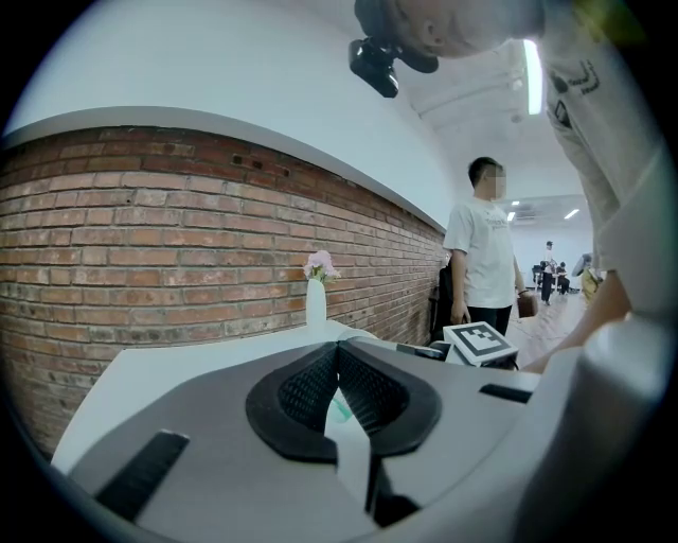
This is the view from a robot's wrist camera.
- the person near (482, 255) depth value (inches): 25.7
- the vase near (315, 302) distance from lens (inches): 21.4
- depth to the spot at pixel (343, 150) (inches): 22.1
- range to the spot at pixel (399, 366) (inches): 2.8
